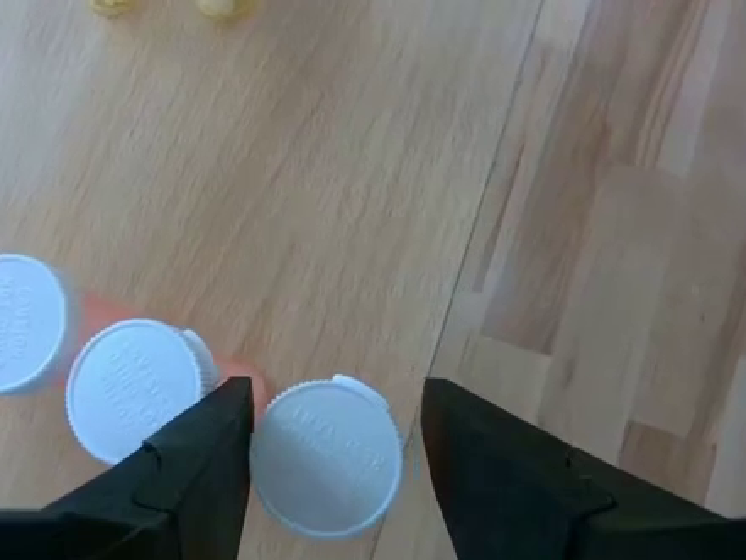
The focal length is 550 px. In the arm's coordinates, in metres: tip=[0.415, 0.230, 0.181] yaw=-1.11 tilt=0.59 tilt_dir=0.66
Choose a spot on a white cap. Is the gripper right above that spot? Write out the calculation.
White cap: at (325, 450)
Spot straight below the gripper: (348, 404)
Error right in the picture ≈ -0.004 m
Error up in the picture ≈ -0.008 m
Picture right, in the arm's axes = (cos(yaw), sin(yaw)) = (cos(-1.11), sin(-1.11)) = (0.445, -0.896)
Picture up, in the arm's axes = (-sin(yaw), cos(yaw)) = (0.896, 0.445)
Move = error right * picture right + error up * picture up = -0.004 * (0.445, -0.896) + (-0.008) * (0.896, 0.445) = (-0.009, 0.000) m
Goal = tip + move = (0.415, 0.230) + (-0.009, 0.000) = (0.406, 0.230) m
Length of the move = sqrt((-0.009)^2 + 0.000^2) = 0.009 m
Lined up (within 0.02 m)? 0.009 < 0.02, so yes
